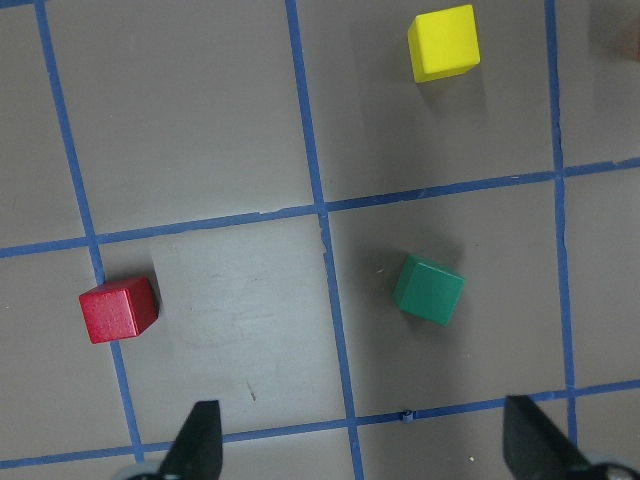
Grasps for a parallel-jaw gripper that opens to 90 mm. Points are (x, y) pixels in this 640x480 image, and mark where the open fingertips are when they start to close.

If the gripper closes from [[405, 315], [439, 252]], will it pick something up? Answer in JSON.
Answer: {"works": true}

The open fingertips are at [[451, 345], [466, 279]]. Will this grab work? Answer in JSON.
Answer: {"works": false, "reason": "slips"}

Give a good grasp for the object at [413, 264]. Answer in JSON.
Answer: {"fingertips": [[418, 319], [435, 252]]}

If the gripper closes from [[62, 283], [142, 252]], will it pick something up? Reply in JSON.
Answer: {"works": false, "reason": "slips"}

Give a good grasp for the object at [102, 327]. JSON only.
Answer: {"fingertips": [[82, 287], [161, 326]]}

